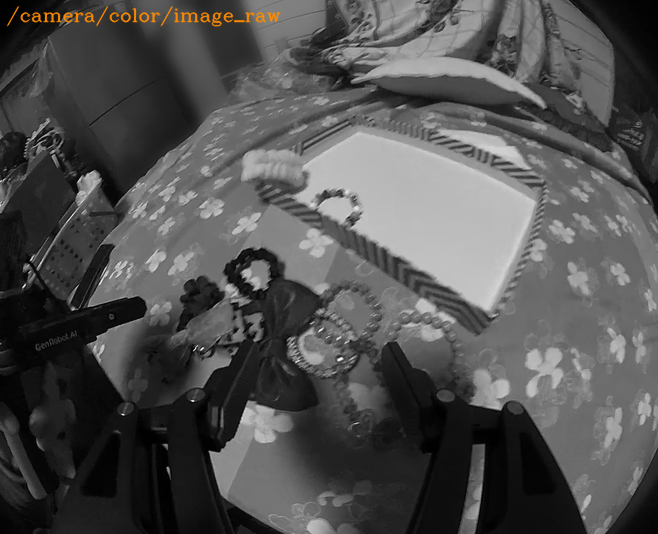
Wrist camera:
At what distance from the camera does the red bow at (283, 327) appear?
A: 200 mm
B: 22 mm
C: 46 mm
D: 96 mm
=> A
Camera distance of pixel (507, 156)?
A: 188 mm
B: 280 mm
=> B
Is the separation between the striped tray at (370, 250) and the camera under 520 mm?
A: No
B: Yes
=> B
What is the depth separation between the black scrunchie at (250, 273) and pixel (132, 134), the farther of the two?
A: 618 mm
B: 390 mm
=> A
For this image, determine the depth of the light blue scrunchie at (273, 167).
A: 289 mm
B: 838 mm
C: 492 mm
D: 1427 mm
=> A
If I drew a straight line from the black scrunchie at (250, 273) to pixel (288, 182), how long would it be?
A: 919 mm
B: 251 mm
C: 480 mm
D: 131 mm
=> D
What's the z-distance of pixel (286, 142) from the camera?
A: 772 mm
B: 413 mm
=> B
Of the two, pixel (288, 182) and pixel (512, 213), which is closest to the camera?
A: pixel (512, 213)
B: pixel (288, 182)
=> A
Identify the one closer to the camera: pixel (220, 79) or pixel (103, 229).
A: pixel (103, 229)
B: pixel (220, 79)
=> A
